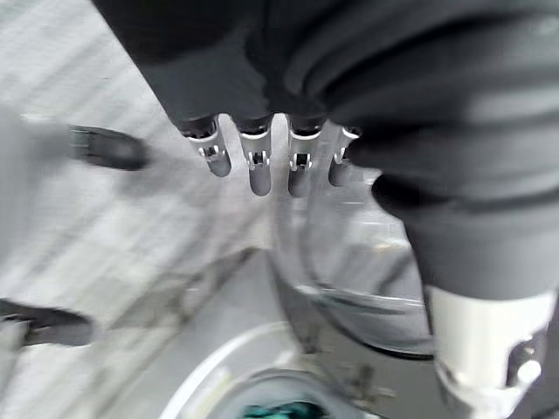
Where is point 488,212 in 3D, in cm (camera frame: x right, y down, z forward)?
(3.6, -0.2, 4.9)

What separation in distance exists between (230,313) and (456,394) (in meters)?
0.46

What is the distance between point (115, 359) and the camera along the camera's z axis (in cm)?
60.0

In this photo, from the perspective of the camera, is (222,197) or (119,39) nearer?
(119,39)

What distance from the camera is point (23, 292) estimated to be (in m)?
0.50

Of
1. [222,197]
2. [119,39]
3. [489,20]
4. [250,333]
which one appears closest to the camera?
[489,20]

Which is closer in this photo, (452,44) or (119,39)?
(452,44)

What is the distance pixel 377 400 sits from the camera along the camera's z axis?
26.9 centimetres

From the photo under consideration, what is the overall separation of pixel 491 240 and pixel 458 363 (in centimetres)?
3.7

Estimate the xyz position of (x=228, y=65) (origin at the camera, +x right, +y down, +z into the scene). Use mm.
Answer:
(-14, -40, 68)

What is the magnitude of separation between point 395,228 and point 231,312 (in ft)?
1.11

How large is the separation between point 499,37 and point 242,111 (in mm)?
66

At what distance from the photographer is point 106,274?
553 mm

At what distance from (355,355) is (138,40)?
12.29 inches

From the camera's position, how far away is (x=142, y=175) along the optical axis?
0.54 meters

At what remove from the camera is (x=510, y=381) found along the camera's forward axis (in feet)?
0.21

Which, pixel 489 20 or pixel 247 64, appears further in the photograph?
pixel 247 64

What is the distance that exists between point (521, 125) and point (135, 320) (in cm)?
70.0

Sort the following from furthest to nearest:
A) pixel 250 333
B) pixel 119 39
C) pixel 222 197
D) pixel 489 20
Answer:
pixel 222 197, pixel 250 333, pixel 119 39, pixel 489 20

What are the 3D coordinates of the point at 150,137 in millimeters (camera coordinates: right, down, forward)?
(-260, -170, 530)

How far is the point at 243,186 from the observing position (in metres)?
0.62

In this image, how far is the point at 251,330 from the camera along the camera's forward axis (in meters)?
0.44

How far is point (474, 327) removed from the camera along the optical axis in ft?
0.20
